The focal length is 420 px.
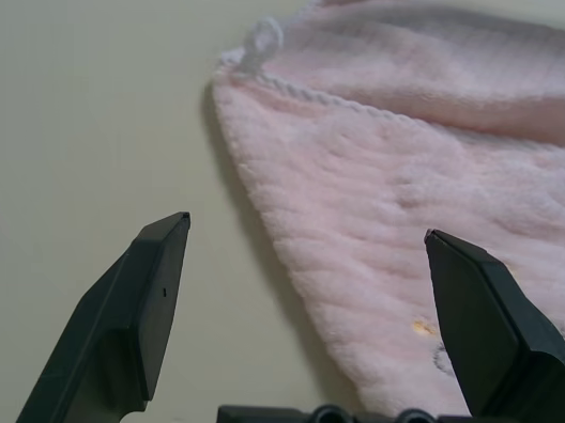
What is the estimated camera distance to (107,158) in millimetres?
256

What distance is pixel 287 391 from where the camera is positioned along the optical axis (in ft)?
0.565

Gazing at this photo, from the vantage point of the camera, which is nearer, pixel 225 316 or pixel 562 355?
pixel 562 355

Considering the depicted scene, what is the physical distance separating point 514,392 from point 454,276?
3.1 cm

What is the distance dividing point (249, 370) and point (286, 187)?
9.9cm

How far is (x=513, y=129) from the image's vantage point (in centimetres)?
28.4

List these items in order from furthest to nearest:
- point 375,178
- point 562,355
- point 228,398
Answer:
point 375,178 > point 228,398 > point 562,355

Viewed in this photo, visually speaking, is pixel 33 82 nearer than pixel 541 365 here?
No

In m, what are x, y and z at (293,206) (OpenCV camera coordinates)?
(0.006, -0.003, 0.225)

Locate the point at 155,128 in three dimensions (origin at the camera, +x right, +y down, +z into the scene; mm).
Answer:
(-83, -54, 275)

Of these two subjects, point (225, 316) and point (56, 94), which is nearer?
point (225, 316)

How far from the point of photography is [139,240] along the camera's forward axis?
10.1 centimetres

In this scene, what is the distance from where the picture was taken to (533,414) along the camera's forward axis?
3.25 inches

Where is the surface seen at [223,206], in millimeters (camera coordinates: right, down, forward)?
(-33, -3, 234)

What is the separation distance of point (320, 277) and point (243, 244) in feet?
0.150

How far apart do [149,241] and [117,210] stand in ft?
0.468

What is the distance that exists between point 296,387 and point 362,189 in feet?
0.372

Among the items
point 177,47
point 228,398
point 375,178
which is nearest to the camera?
point 228,398

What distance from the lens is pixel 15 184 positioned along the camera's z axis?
24.0cm

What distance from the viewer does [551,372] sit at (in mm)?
78

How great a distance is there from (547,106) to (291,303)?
219 mm

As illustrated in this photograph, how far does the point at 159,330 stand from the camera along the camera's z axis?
9.7 centimetres

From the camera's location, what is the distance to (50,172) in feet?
0.810
